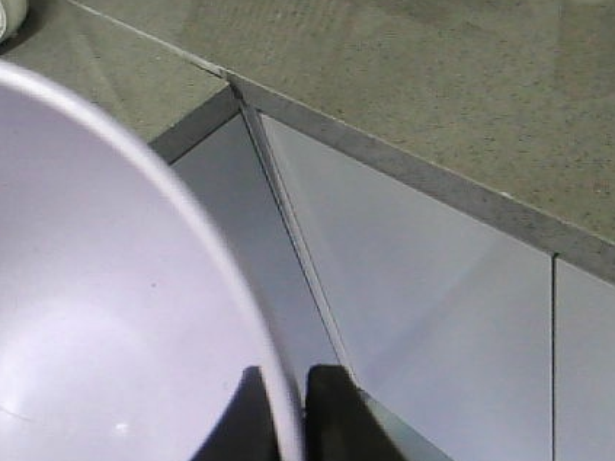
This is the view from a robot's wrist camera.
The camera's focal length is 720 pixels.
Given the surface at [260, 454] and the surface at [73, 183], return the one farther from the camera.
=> the surface at [73, 183]
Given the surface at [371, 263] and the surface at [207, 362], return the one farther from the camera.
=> the surface at [371, 263]
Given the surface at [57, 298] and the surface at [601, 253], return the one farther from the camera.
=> the surface at [601, 253]
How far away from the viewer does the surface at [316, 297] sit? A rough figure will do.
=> around 1123 mm
